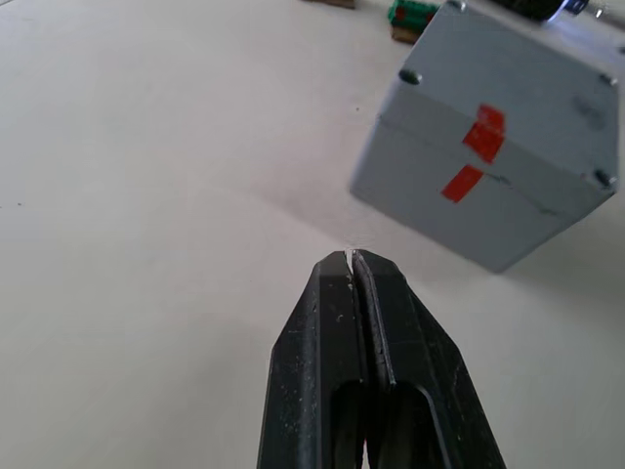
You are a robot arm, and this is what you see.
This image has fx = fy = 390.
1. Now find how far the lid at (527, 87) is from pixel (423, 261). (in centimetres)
7.5 centimetres
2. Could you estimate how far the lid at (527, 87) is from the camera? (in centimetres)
13.7 centimetres
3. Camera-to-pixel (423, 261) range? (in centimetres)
15.9 centimetres
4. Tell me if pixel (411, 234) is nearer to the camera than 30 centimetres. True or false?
true
